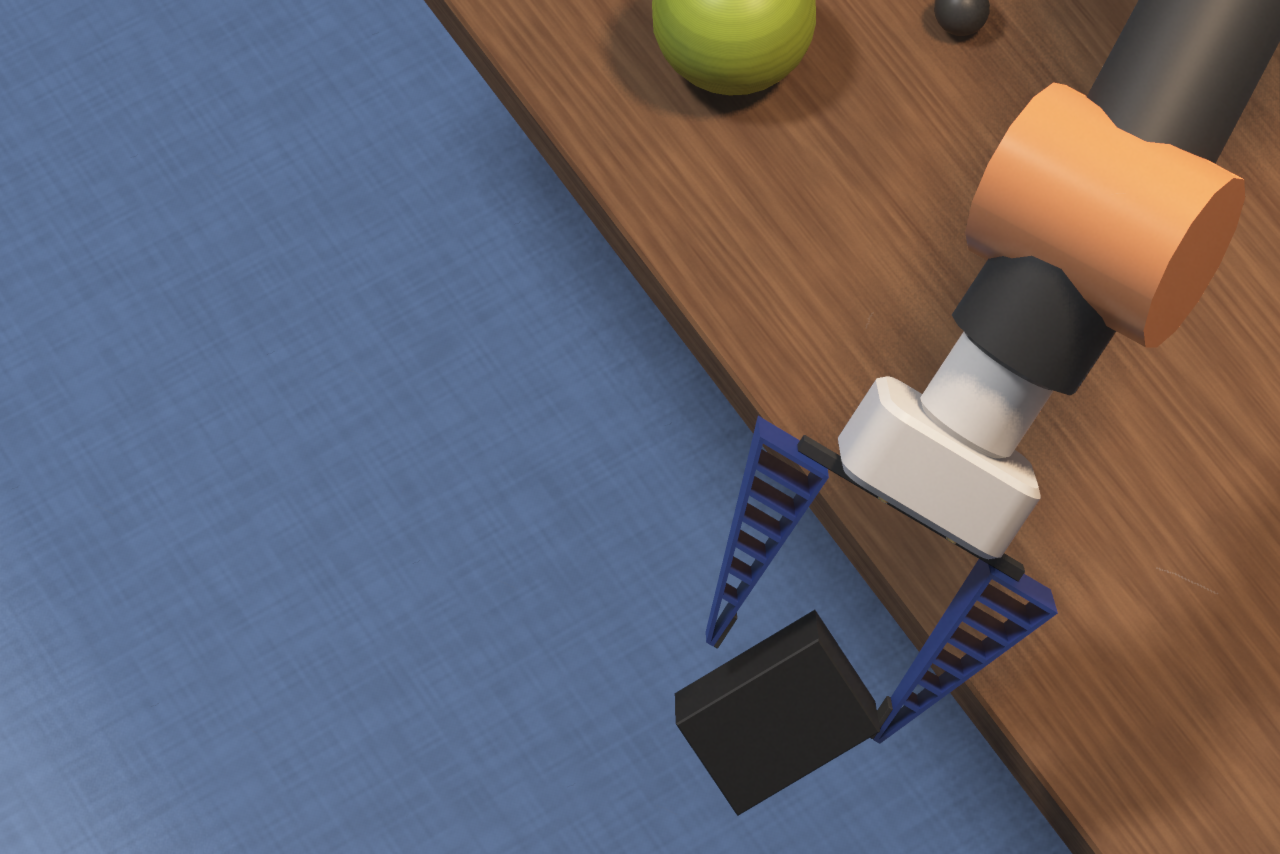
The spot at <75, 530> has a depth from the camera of 2.75 meters.
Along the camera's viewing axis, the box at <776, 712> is 1.82 meters out.
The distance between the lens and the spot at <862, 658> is 2.69 meters.
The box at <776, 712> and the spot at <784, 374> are 0.25 meters apart.
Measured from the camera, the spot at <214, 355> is 2.82 meters away.
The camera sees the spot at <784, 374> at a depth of 2.03 meters.
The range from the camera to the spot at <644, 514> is 2.75 meters.
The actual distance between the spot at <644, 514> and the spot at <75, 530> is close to 0.37 meters.
